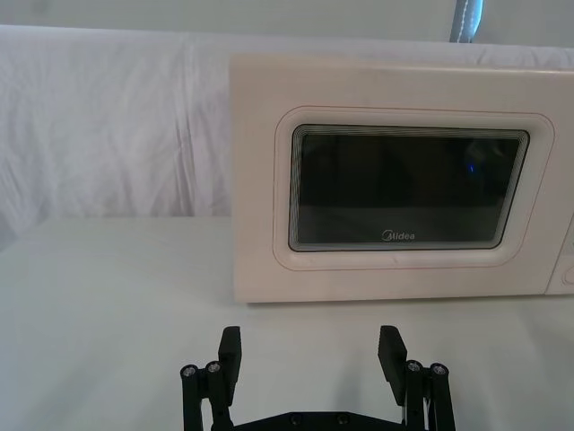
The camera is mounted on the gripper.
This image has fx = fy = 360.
Measure the spot at (x=297, y=70) to the microwave door at (x=408, y=189), straight line. (Unit: inches)
Answer:
6.1
More than 20 inches between the camera and the microwave door at (x=408, y=189)? Answer yes or no.
Answer:
no
Can you tell how far the spot at (x=297, y=70) is from the camera (inches)?
Answer:
11.3
